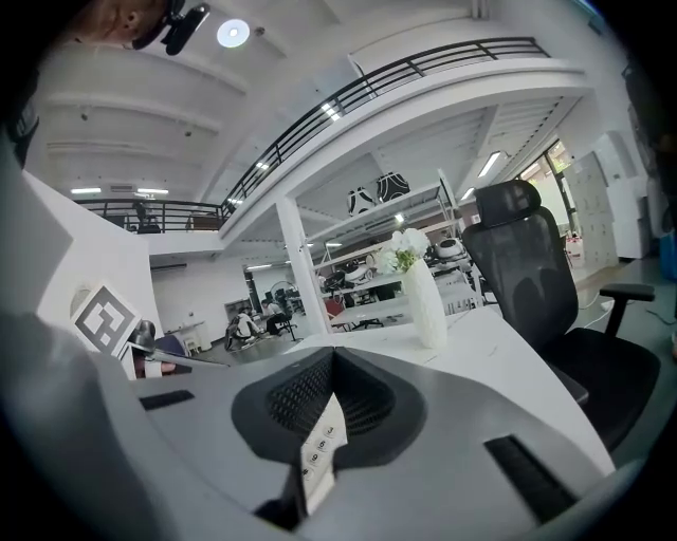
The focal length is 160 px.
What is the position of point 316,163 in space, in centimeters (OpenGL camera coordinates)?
(-27.2, 138.6, -186.4)

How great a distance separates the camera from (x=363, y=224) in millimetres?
2268

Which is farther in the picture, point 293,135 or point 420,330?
point 293,135

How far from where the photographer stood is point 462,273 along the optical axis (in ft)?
5.837

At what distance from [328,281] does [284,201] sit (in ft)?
4.529

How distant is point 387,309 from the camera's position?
2001mm

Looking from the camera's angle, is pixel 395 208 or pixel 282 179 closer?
pixel 395 208

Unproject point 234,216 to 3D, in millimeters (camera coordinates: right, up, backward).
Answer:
(-2133, 1083, -2871)

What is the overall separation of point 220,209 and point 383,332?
501.3cm

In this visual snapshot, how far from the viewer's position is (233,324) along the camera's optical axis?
315.4 centimetres

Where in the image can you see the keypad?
(318, 449)

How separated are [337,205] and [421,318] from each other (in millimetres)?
3766

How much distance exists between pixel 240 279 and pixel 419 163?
569.3 centimetres

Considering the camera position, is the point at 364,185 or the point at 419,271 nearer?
the point at 419,271

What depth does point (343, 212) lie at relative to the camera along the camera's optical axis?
13.877 feet

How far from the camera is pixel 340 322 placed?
2.177 metres

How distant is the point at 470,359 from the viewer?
21.8cm

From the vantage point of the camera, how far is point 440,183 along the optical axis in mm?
1328
